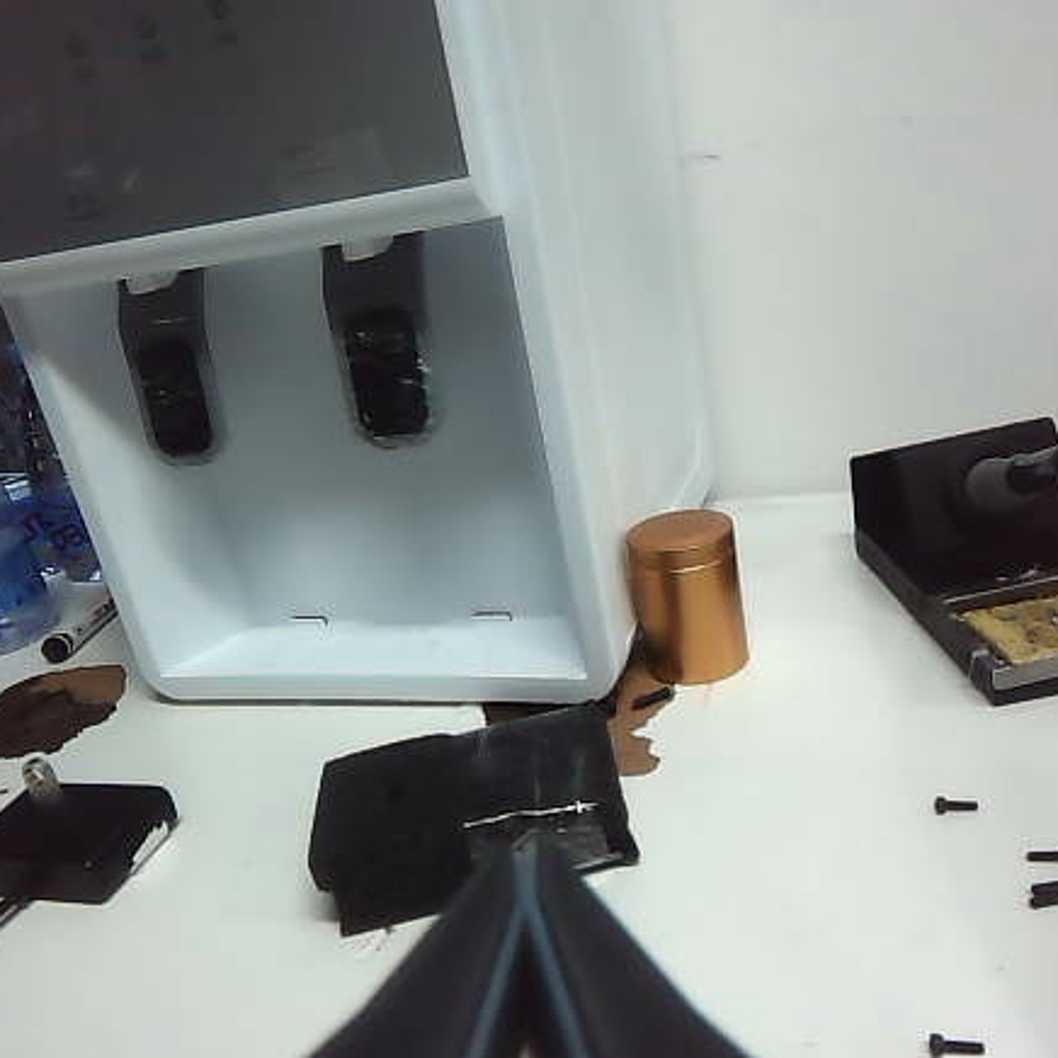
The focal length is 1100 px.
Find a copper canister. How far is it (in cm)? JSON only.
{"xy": [680, 559], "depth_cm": 44.9}
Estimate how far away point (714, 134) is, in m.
0.571
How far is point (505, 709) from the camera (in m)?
0.479
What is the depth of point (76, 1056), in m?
0.343
